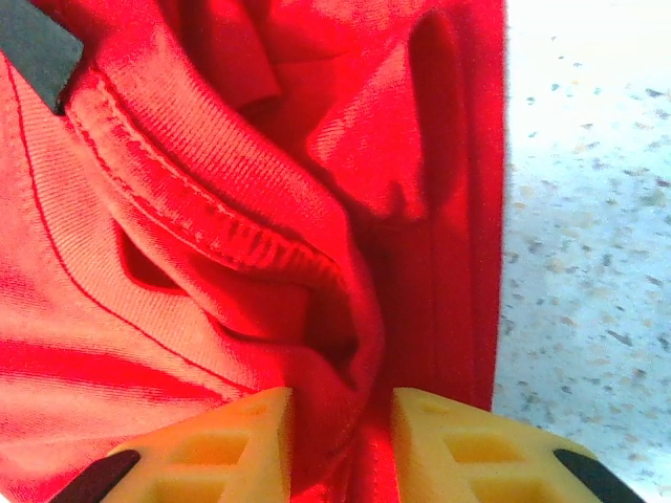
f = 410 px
Q: Pixel (423, 93): more than 70 mm from the lens or not?
[1] No [2] Yes
A: [2] Yes
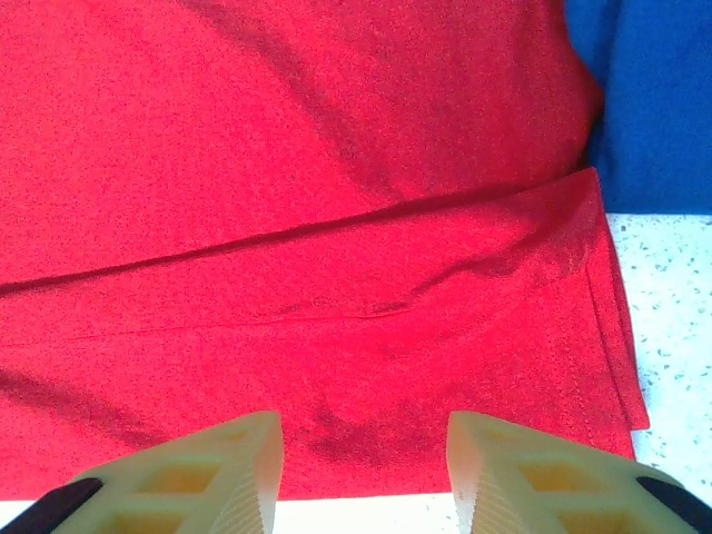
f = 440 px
Q: Pixel (367, 375): more than 120 mm from the lens or not?
[1] Yes [2] No
A: [1] Yes
